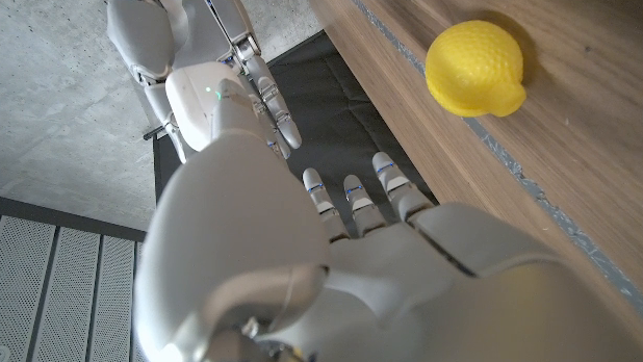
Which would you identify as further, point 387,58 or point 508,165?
point 387,58

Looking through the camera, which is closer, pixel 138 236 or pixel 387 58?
pixel 387 58

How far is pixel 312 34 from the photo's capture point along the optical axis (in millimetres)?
907

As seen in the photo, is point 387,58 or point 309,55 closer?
point 387,58

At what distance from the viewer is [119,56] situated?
737 millimetres

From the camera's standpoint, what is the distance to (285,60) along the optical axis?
867 mm

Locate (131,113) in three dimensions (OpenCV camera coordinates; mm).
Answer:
(-743, -240, 878)

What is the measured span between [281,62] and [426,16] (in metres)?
0.708

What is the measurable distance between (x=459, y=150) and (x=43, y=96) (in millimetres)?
1193

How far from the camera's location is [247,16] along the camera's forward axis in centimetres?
22.1

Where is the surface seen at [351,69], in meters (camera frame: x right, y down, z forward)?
(0.087, -0.306, 0.701)

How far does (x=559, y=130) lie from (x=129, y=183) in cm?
147.7

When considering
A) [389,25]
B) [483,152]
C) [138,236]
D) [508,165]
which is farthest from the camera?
[138,236]

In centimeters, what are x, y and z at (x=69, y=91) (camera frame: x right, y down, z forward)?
(-84.6, -27.7, 74.6)

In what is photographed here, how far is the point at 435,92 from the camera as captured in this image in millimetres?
203

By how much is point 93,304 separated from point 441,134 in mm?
1559

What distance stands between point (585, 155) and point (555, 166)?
0.028 metres

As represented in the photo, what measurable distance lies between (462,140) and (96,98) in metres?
1.117

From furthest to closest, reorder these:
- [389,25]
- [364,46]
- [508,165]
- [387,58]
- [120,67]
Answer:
[120,67] → [364,46] → [387,58] → [389,25] → [508,165]

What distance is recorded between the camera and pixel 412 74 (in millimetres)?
354

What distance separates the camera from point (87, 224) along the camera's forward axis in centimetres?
116.4

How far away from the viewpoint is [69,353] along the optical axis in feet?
2.976

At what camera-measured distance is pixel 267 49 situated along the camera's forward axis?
0.889 meters
